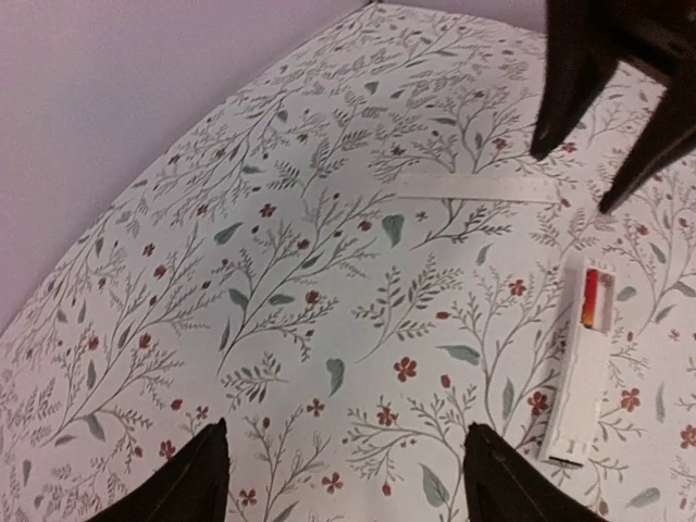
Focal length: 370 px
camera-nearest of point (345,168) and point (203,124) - point (345,168)
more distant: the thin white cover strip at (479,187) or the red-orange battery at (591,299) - the thin white cover strip
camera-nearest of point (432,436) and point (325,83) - point (432,436)
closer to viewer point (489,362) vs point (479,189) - point (489,362)
